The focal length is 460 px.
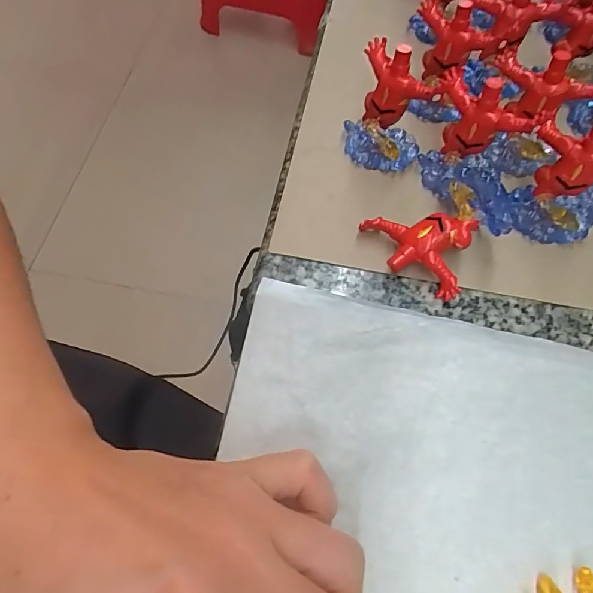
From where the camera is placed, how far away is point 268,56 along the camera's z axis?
1416 mm

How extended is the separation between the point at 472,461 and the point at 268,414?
7.7 cm

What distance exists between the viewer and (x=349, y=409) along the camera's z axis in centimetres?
17.6

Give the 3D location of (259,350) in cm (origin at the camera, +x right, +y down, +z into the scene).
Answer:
(-1.5, 2.2, 18.5)

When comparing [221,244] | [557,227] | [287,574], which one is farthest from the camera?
[221,244]

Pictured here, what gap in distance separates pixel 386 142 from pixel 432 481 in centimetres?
15.4

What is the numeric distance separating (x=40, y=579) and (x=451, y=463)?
13.2 cm

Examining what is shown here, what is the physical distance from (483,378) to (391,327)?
0.132 feet

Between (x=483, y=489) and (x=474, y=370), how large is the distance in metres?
0.043

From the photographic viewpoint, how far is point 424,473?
0.546ft

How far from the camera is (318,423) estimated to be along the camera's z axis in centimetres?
17.3

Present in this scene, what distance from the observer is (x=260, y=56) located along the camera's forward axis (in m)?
1.443

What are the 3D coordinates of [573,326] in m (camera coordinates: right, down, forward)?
(0.115, 0.013, 0.190)

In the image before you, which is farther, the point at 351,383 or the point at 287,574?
the point at 351,383

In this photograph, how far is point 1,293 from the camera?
0.193m

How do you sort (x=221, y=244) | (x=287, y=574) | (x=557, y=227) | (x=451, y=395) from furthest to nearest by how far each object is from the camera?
(x=221, y=244), (x=557, y=227), (x=451, y=395), (x=287, y=574)

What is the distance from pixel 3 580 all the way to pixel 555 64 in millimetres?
254

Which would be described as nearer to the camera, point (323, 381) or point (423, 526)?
point (423, 526)

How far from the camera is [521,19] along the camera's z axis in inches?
8.71

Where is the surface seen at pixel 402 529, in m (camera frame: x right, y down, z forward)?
(0.037, 0.081, 0.159)

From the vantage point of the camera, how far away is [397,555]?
0.509 feet

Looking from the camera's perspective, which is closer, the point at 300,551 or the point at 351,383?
the point at 300,551

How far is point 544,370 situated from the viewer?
0.180 meters
